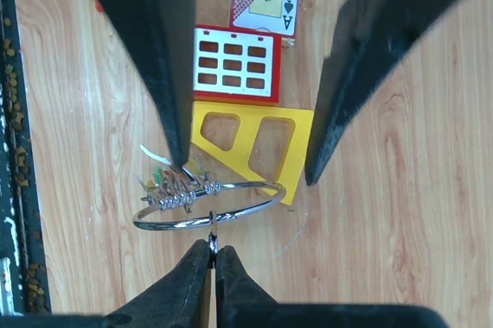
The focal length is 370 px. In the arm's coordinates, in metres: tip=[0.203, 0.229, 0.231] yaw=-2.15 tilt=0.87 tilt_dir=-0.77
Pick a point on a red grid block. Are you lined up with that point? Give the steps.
Red grid block: pixel (236, 62)
Where the gripper would land if lowered straight down: (178, 217)
Gap right in the picture: about 0.050 m
Gap up in the picture: about 0.140 m
Picture right, in the arm's axes = (cos(yaw), sin(yaw)) = (cos(-2.15), sin(-2.15)) = (-0.547, -0.837)
Picture up, in the arm's axes = (-sin(yaw), cos(yaw)) = (0.837, -0.547)
Move = gap right * picture right + gap up * picture up = 0.050 * (-0.547, -0.837) + 0.140 * (0.837, -0.547) = (0.090, -0.118) m
New position = tip + move = (0.203, 0.229) + (0.090, -0.118) = (0.293, 0.111) m
Length of the move = sqrt(0.090^2 + (-0.118)^2) = 0.148 m
Lined up (within 0.02 m)? 0.148 >= 0.02, so no
